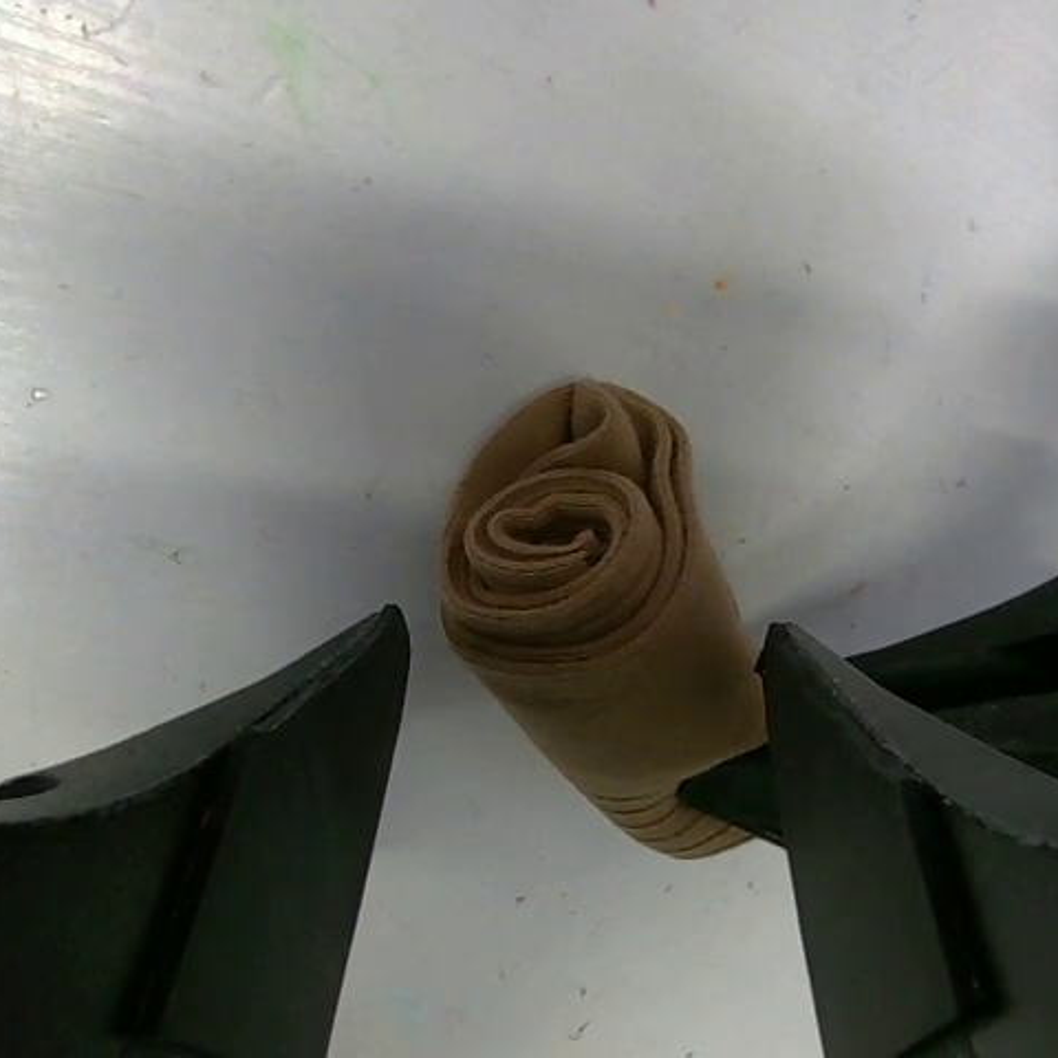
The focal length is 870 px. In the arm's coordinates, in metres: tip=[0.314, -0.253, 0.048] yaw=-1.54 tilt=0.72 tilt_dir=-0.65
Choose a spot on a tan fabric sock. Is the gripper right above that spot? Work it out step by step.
Tan fabric sock: at (589, 607)
Going straight down, the gripper lands at: (583, 636)
Gap right in the picture ≈ 0.001 m
Gap up in the picture ≈ 0.005 m
Picture right, in the arm's axes = (cos(yaw), sin(yaw)) = (cos(-1.54), sin(-1.54)) = (0.031, -1.000)
Picture up, in the arm's axes = (-sin(yaw), cos(yaw)) = (1.000, 0.031)
Move = gap right × picture right + gap up × picture up = 0.001 × (0.031, -1.000) + 0.005 × (1.000, 0.031) = (0.005, -0.001) m
Goal = tip + move = (0.314, -0.253) + (0.005, -0.001) = (0.319, -0.254) m
Distance to move = √(0.005² + (-0.001)²) = 0.005 m
Lined up (within 0.02 m)? 0.005 < 0.02, so yes
